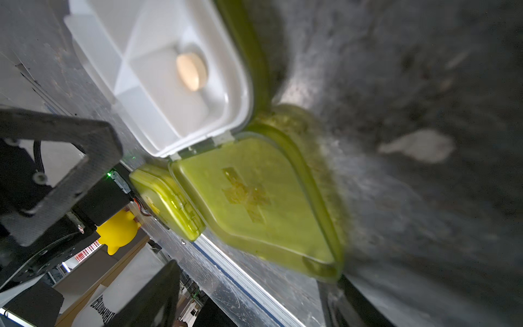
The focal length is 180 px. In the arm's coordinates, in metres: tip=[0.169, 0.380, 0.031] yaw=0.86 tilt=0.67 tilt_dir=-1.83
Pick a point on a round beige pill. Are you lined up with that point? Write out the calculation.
Round beige pill: at (191, 68)
Where the gripper would land if it went straight down: (277, 229)
Gap right in the image ≈ -0.028 m
Gap up in the image ≈ 0.084 m
Image right, in the arm's axes = (cos(yaw), sin(yaw)) = (cos(0.86), sin(0.86)) = (0.652, 0.758)
Image up, in the arm's axes = (-sin(yaw), cos(yaw)) = (-0.758, 0.652)
Move = gap right · image right + gap up · image up = -0.028 · (0.652, 0.758) + 0.084 · (-0.758, 0.652) = (-0.082, 0.034) m
New position = tip + move = (0.169, 0.380) + (-0.082, 0.034) = (0.087, 0.414) m
Length of the move = √((-0.082)² + 0.034²) = 0.089 m
Lined up (within 0.02 m)? 0.089 ≥ 0.02, so no
